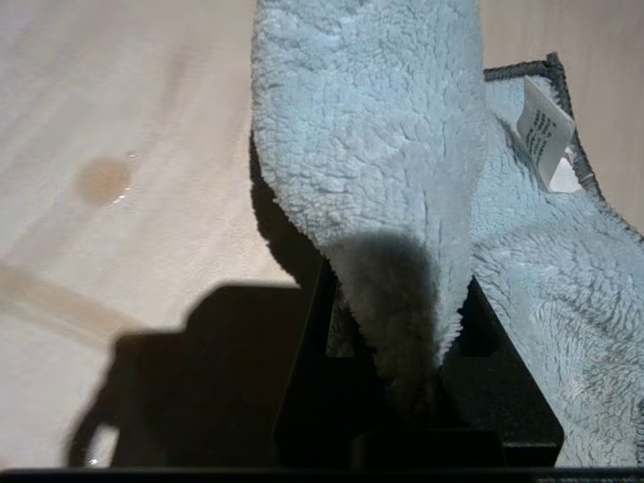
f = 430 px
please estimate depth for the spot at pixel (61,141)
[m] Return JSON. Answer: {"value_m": 0.130}
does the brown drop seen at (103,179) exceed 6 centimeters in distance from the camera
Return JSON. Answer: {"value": true}
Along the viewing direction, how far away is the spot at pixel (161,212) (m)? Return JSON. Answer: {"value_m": 0.129}
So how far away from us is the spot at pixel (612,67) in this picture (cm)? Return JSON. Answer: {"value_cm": 16.8}
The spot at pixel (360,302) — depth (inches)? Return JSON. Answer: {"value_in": 3.4}
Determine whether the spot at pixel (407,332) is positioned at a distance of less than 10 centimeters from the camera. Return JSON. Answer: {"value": true}
